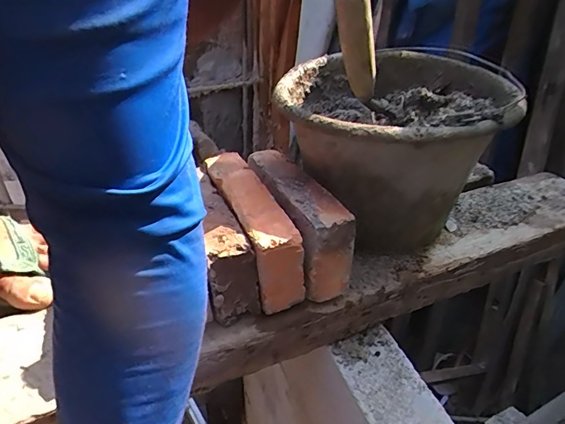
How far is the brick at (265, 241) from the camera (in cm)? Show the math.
Edge pixels: (232, 152), (293, 306)
True span ≈ 17.1 cm
Apparent span = √((293 − 232)² + (306 − 152)²) = 166 px
Focal length ≈ 420 px
Distance from the camera = focal length × true span ÷ apparent span = 420 × 17.1 ÷ 166 = 43.3 cm
